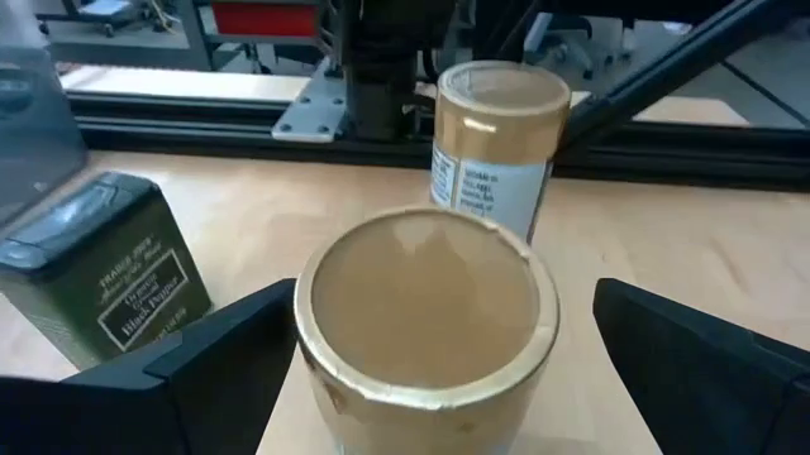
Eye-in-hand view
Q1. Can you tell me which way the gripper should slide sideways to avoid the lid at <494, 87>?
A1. left

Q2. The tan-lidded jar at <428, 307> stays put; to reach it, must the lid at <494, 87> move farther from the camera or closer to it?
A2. closer

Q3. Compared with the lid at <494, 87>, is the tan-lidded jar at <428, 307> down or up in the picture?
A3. down

